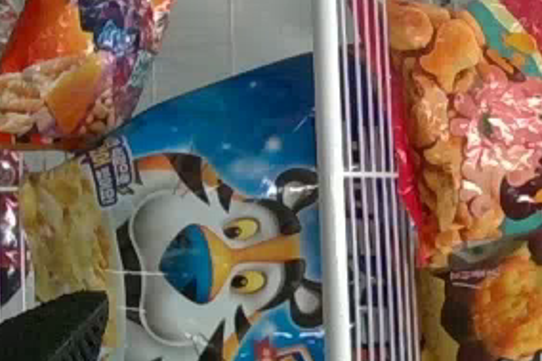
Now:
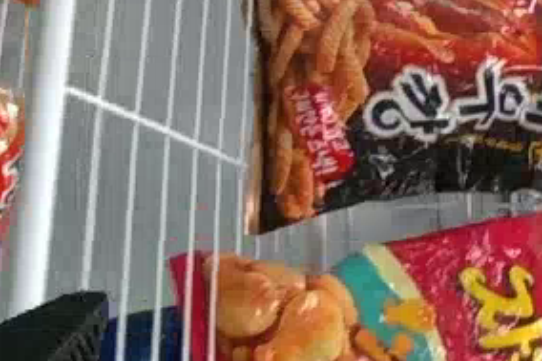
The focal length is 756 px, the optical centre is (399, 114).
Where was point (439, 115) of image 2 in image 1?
out of view
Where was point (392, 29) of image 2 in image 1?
out of view
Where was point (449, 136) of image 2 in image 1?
out of view
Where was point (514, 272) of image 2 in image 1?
out of view
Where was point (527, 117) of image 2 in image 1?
out of view
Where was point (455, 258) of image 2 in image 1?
out of view
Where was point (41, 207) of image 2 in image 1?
out of view
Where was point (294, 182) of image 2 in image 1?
out of view
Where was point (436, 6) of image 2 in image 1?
out of view
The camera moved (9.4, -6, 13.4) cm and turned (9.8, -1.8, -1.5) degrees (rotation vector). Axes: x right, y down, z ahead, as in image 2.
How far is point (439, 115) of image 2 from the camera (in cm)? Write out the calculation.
Match in image 1: out of view, so can't triangulate
Depth by eye ≈ 39.9 cm
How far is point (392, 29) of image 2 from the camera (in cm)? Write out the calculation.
Match in image 1: out of view, so can't triangulate
Depth by eye ≈ 40.4 cm
